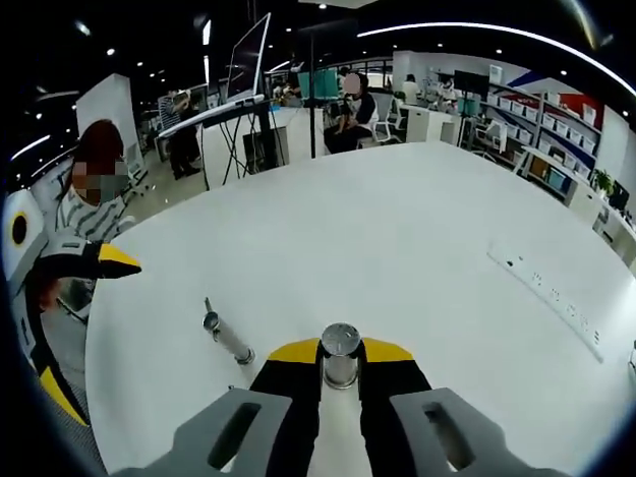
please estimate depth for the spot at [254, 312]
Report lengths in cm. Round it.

19 centimeters.

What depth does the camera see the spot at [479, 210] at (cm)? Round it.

32 centimeters.

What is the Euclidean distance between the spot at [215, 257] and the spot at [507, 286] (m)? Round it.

0.37 meters.

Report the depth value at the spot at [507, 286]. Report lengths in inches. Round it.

7 inches.

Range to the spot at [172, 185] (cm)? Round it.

266 centimeters.

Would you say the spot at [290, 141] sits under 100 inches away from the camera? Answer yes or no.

Yes.

